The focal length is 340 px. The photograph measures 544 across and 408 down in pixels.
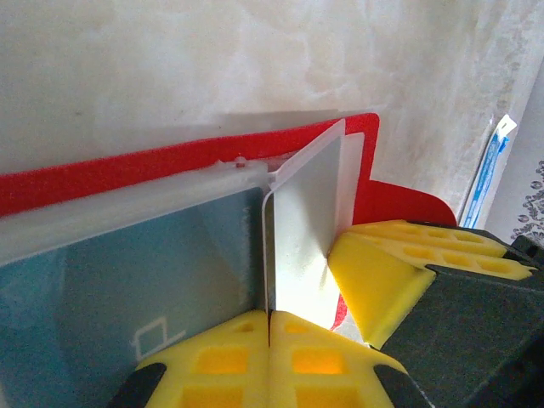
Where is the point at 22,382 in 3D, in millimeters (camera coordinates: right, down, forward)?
(-35, 25, 47)

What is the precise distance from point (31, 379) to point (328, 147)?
9.4cm

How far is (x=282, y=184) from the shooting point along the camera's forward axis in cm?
8.8

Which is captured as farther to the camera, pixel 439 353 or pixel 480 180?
pixel 480 180

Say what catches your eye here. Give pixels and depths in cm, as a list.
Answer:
- bluish card (127, 280): 5.7 cm

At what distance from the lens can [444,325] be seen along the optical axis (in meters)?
0.10

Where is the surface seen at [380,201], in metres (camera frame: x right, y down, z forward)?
(0.050, -0.002, 0.146)

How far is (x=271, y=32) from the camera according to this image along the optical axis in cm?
8.2

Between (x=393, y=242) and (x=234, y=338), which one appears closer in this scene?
(x=234, y=338)

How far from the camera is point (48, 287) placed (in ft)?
0.15

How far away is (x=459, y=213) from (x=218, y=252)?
1.102ft

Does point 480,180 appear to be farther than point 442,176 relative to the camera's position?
Yes

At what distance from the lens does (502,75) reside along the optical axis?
29.7cm

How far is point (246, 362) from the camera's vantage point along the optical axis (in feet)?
0.22

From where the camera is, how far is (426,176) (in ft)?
0.71

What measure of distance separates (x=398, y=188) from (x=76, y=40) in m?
0.13

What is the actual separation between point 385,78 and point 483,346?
0.10 m

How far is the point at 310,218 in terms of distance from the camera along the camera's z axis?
10.9cm
